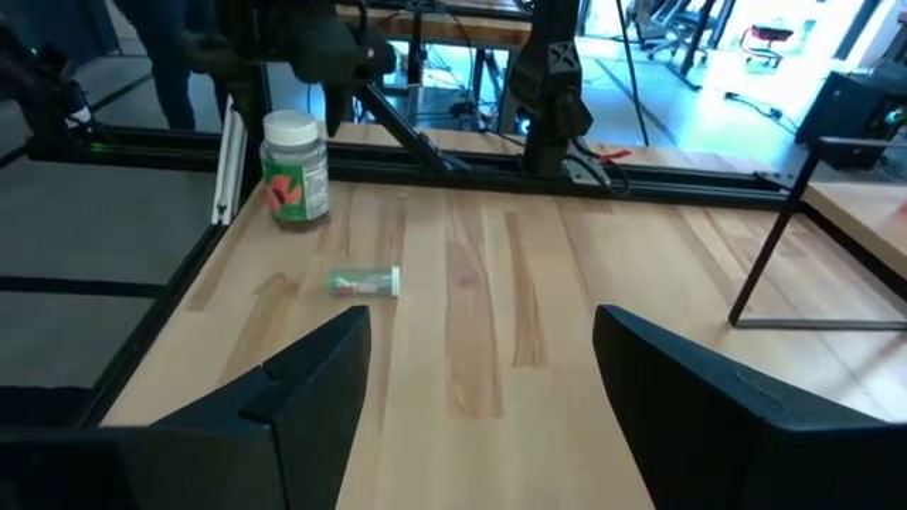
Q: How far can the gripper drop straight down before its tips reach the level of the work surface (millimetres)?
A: 214 millimeters
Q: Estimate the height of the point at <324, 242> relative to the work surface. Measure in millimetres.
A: 0 millimeters
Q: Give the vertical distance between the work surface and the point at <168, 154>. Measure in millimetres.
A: 16 millimeters
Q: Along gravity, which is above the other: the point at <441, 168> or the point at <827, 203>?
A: the point at <827, 203>
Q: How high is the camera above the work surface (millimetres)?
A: 294 millimeters
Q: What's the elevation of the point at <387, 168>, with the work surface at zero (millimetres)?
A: 17 millimeters
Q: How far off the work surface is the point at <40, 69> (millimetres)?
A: 116 millimeters
